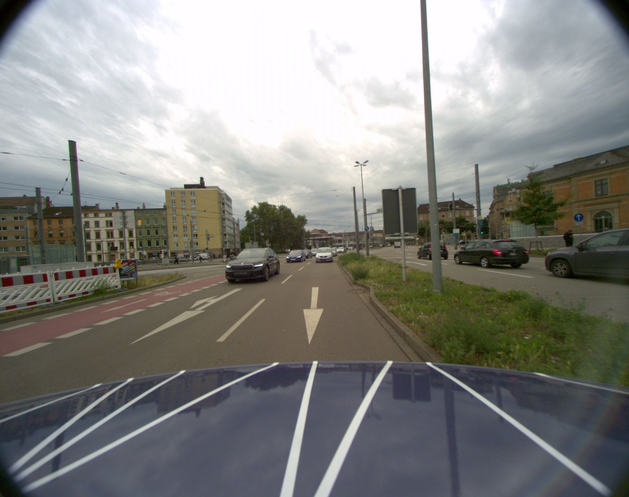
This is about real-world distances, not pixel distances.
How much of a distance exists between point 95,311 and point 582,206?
5715 cm

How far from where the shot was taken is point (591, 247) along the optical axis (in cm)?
690

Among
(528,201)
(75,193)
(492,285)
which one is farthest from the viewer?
(528,201)

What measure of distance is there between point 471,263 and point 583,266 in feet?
17.9

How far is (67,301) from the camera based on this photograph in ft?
23.1

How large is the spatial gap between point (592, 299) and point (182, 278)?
667 inches

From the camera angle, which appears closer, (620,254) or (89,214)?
(620,254)

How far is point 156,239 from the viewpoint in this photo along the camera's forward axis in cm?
6963

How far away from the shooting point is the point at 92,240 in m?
66.6

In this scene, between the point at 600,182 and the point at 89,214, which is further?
the point at 89,214

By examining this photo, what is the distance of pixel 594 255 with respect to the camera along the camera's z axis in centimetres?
663

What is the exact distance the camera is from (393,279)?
8948 millimetres

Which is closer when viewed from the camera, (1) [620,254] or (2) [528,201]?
(1) [620,254]

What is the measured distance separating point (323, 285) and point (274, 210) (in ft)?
235

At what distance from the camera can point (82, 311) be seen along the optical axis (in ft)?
21.9

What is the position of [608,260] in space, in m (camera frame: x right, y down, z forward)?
(8.36, 0.26, 6.30)

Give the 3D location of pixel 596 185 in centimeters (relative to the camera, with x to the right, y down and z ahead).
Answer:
(4752, -1112, 3737)

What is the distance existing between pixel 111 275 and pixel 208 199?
7072 centimetres

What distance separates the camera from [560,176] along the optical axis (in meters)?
37.8

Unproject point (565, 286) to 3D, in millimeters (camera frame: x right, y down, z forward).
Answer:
(8027, 1149, 7106)

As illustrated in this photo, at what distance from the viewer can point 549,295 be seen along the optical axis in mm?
5995

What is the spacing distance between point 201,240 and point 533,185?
7646 centimetres

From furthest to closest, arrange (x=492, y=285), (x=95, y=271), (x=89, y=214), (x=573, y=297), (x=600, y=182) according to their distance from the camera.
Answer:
(x=89, y=214)
(x=600, y=182)
(x=95, y=271)
(x=492, y=285)
(x=573, y=297)
